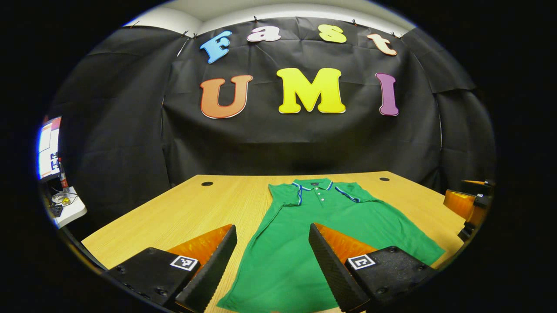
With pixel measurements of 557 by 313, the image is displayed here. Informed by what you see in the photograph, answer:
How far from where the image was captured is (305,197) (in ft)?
1.313

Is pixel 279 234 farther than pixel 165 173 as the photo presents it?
No

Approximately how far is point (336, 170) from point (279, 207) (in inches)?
15.98

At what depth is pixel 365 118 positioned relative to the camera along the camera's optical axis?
0.560m

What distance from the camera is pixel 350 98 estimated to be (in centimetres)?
54.7

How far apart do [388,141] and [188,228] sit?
92.6cm

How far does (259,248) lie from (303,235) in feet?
0.308

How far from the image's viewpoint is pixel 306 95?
0.568 metres

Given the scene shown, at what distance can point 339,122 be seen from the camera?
579 millimetres

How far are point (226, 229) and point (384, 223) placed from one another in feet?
1.128

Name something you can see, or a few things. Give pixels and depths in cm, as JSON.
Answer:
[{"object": "green shirt", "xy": [296, 244], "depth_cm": 22.0}, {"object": "wooden counter", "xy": [182, 213], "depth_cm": 29.2}]

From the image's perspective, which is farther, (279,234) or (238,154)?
(238,154)

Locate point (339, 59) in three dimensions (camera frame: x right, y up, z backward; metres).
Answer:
(0.325, 0.588, -0.498)

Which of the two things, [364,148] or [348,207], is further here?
[364,148]

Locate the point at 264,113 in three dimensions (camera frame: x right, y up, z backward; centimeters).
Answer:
(-5.9, 23.2, -60.3)

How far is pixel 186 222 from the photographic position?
258 millimetres

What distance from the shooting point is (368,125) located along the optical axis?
56.8 centimetres

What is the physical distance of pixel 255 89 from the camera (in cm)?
58.3
